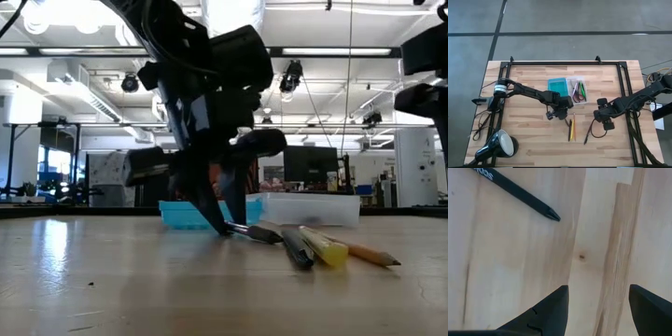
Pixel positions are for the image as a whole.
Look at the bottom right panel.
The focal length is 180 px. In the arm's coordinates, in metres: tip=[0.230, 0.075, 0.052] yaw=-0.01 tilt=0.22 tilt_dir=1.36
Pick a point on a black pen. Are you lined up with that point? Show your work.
Black pen: pixel (516, 192)
Spot straight below the gripper: (593, 274)
Offset right in the picture: about -0.069 m
Offset up in the picture: about 0.074 m
Picture right, in the arm's axes = (cos(yaw), sin(yaw)) = (cos(-0.01), sin(-0.01)) = (1.000, -0.010)
Picture up, in the arm's axes = (-sin(yaw), cos(yaw)) = (0.010, 1.000)
Move = offset right * picture right + offset up * picture up = -0.069 * (1.000, -0.010) + 0.074 * (0.010, 1.000) = (-0.068, 0.075) m
Target = tip + move = (0.230, 0.075) + (-0.068, 0.075) = (0.162, 0.150) m
Distance to move = sqrt((-0.068)^2 + 0.075^2) = 0.101 m
Lined up (within 0.02 m)? 0.101 >= 0.02, so no
